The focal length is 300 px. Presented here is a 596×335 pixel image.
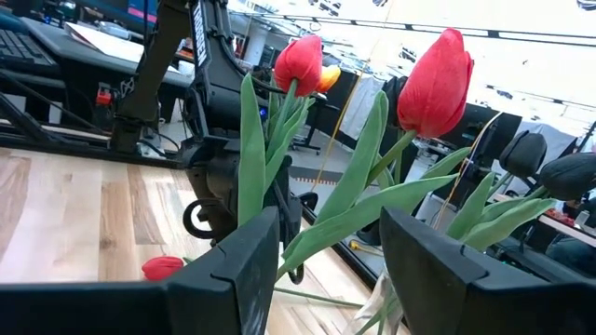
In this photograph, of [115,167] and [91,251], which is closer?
[91,251]

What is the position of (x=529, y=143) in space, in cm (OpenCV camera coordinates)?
(20.4, -2.3, 26.8)

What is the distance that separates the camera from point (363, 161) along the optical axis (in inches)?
5.77

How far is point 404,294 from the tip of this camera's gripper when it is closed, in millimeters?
35

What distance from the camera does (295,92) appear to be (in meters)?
0.21

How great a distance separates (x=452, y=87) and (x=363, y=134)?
0.142ft

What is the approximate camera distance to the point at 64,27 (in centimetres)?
108.8

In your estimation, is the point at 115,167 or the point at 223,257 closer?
the point at 223,257

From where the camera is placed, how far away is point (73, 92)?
82.5 centimetres

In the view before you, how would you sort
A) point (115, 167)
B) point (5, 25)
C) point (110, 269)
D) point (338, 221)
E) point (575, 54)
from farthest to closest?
point (575, 54)
point (5, 25)
point (115, 167)
point (110, 269)
point (338, 221)

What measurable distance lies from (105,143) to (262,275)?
2.385 feet

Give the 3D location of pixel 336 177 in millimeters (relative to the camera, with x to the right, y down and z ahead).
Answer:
(507, 124, 4468)

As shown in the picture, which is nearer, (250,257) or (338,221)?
(250,257)

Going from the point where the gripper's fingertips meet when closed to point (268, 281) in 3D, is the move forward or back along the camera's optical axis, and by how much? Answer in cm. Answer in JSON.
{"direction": "back", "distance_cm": 2.4}

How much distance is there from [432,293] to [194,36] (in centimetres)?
39.0

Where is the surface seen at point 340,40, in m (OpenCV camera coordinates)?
(0.642, -2.169, 5.074)

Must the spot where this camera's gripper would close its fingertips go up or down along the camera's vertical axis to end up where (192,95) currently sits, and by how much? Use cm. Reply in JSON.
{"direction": "up", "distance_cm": 9.6}

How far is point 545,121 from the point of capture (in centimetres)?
393.9

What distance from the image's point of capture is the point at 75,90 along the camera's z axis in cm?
82.8

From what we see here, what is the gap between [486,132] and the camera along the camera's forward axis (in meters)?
2.73

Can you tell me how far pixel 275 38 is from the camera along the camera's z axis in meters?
5.00

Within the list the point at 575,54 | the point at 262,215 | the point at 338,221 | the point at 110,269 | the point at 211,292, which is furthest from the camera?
the point at 575,54

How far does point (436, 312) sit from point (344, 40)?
5.49 meters

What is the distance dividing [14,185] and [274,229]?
560mm

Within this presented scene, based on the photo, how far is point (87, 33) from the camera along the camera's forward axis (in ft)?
3.46

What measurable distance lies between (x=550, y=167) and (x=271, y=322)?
1.120 feet

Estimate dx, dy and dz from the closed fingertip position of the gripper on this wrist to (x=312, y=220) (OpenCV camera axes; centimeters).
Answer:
(1.3, 9.9, 58.5)
